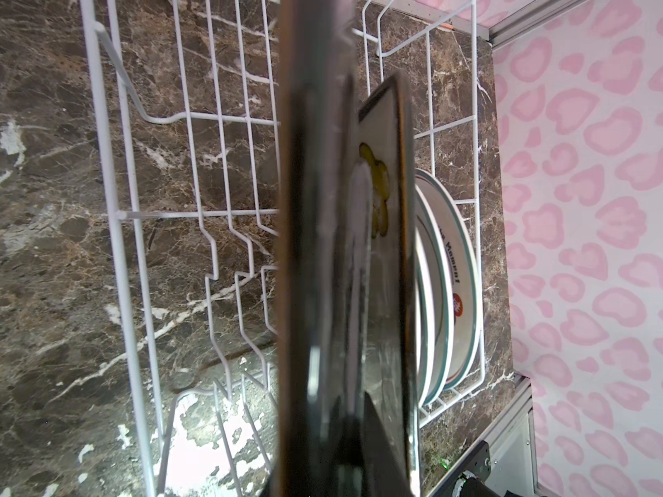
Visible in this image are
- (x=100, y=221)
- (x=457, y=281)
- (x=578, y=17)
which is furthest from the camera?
(x=578, y=17)

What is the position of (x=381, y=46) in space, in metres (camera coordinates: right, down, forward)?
(0.068, -0.259, 0.379)

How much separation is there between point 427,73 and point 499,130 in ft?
0.98

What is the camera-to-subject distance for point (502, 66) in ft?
1.94

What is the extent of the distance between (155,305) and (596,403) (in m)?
0.83

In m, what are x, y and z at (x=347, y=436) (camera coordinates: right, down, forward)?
(0.004, 0.045, 0.071)

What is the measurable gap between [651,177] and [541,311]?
306 mm

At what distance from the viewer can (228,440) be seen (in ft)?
0.93

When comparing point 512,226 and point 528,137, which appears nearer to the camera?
point 528,137

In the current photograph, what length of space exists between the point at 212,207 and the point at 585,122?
0.65 m

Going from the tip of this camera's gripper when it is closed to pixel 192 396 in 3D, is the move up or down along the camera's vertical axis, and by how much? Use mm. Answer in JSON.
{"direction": "down", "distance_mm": 80}

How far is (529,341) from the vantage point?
665 mm

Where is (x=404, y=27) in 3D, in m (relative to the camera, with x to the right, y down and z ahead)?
(0.105, -0.301, 0.401)

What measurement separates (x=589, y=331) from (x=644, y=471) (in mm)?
265

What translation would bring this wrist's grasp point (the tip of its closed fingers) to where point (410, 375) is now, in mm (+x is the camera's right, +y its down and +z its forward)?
(27, -8, 4)

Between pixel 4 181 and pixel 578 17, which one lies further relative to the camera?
pixel 578 17

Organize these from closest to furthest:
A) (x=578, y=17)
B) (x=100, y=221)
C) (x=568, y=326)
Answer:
1. (x=100, y=221)
2. (x=578, y=17)
3. (x=568, y=326)

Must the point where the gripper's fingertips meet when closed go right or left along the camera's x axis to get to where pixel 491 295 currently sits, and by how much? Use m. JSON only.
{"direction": "right", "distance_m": 0.323}

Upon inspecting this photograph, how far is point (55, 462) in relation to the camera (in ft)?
0.69

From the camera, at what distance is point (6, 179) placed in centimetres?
19.3

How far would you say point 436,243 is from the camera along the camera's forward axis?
17.7cm

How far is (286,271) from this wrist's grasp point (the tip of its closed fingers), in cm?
6.3

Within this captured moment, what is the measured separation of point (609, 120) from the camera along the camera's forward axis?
0.48m

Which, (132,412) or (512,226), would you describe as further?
(512,226)

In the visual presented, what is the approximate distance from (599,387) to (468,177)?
1.659ft

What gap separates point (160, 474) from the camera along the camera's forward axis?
25.0cm

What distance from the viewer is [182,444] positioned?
25.9 cm
